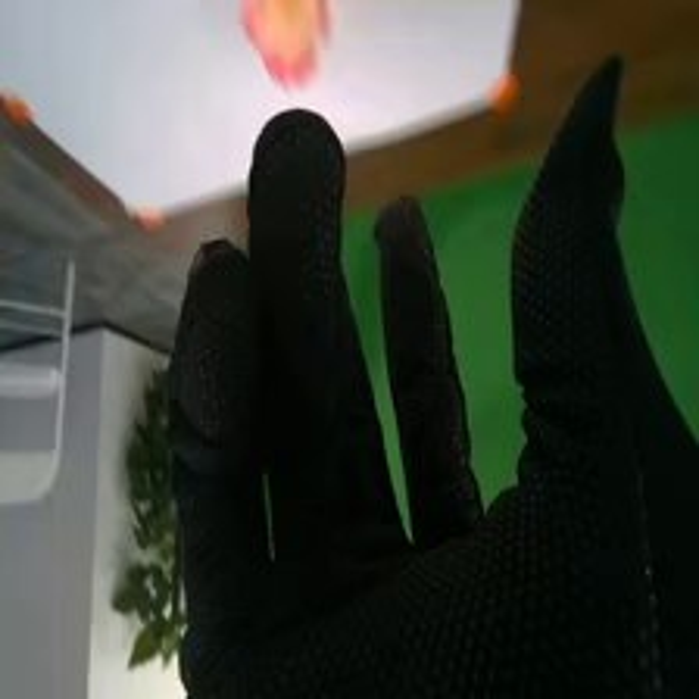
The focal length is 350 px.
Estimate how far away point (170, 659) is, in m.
2.834
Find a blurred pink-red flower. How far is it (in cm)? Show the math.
Pixel: (288, 32)
Edge pixels: (251, 43), (326, 43)
Apparent span = 326 - 251 = 75 px
True span: about 3.8 cm
Distance = focal length * true span / apparent span = 350 * 3.8 / 75 = 17.7 cm
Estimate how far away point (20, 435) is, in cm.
204.5
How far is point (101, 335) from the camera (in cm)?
245.4
